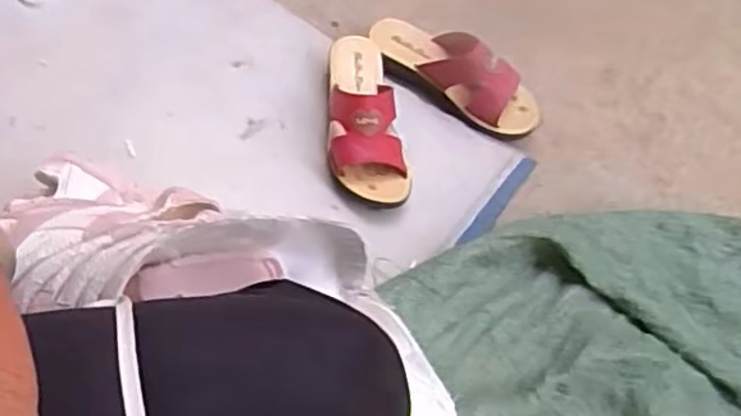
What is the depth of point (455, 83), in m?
0.898
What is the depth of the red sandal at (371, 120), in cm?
88.7
